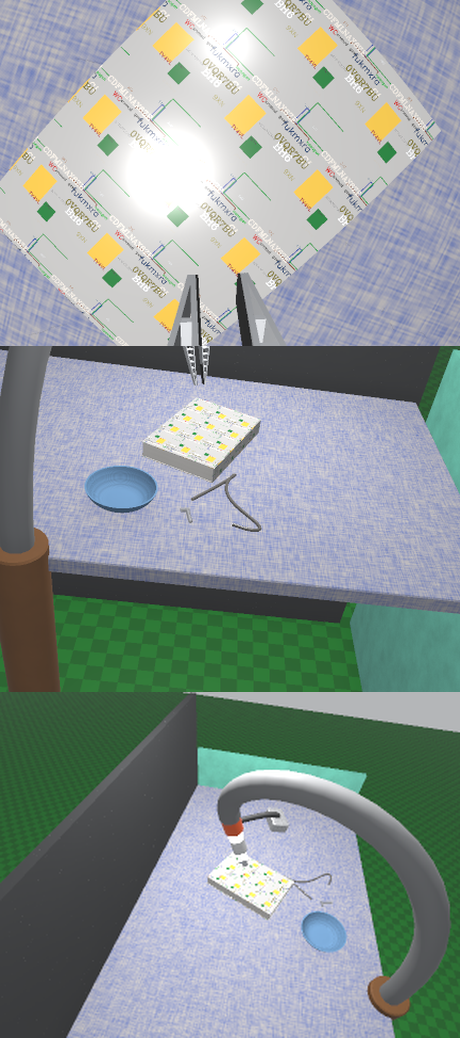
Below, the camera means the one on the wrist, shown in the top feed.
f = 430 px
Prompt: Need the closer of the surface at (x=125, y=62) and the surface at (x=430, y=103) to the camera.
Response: The surface at (x=125, y=62)

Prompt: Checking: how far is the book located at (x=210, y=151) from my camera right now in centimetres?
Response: ~21.9 cm

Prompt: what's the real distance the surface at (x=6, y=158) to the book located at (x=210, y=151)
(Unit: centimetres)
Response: ~13.7 cm

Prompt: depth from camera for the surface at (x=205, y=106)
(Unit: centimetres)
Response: ~21.6 cm

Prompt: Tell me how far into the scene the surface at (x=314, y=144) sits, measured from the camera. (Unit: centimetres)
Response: ~22.0 cm

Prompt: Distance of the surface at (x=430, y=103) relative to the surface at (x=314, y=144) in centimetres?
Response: ~9.5 cm

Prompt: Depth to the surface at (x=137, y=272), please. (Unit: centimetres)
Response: ~22.8 cm

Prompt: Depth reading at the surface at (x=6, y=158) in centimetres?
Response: ~24.9 cm

